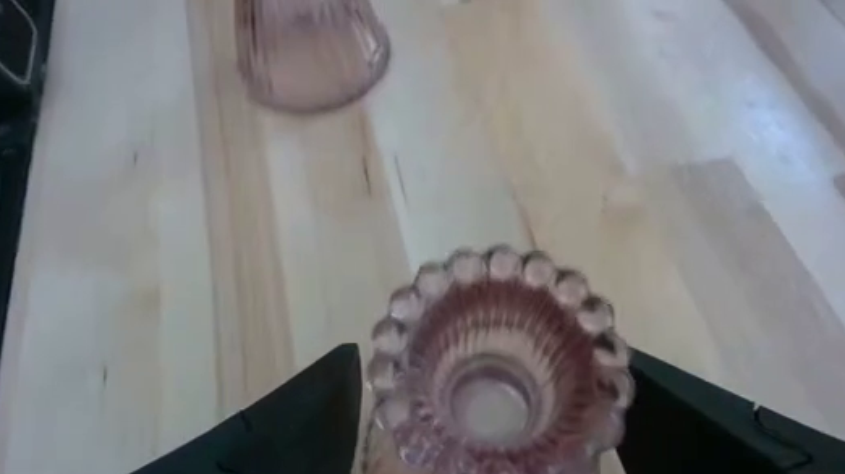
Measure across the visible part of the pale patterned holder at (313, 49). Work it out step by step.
Real span ≈ 6.3 cm
Edges: (238, 53), (389, 53)
Span in pixels = 389 - 238 = 151 px
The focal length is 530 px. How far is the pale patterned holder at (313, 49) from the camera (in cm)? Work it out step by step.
Distance = focal length * real span / span in pixels = 530 * 6.3 / 151 = 22.1 cm
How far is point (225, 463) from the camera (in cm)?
6.0
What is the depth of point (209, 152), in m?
0.214
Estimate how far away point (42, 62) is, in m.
0.236
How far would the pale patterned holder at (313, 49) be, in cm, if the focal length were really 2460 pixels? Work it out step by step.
Distance = focal length * real span / span in pixels = 2460 * 6.3 / 151 = 102.6 cm
